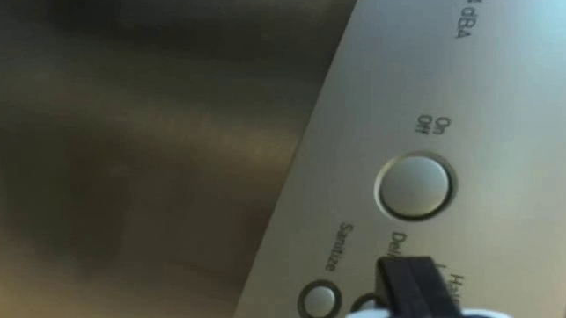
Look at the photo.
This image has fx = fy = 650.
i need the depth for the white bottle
No white bottle visible

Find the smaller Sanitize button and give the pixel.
(320, 301)

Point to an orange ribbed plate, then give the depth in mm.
Not in view

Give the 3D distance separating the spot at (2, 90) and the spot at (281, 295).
Approximately 244 mm

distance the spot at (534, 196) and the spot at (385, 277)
Approximately 52 mm

